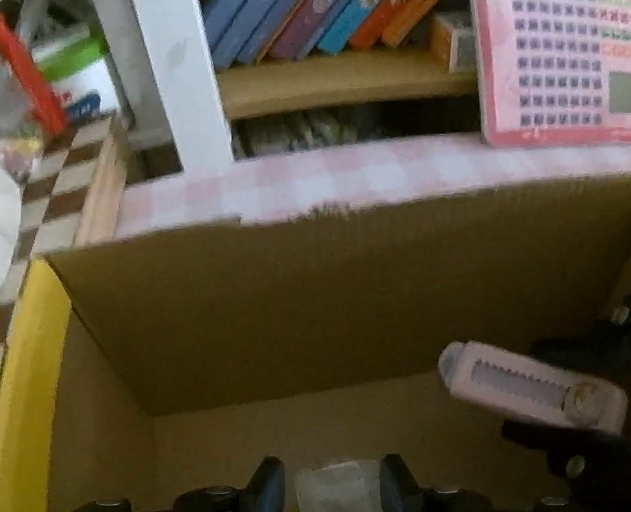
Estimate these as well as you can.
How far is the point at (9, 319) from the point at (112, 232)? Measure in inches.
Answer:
Approximately 4.7in.
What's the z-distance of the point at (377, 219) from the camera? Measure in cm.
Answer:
Approximately 16.2cm.
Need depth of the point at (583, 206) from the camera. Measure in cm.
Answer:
Approximately 16.5cm.
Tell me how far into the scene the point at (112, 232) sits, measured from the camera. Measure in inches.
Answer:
Approximately 13.2in.
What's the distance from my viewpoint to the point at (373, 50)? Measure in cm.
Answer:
Approximately 42.6cm.
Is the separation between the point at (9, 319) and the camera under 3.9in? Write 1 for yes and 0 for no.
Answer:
0
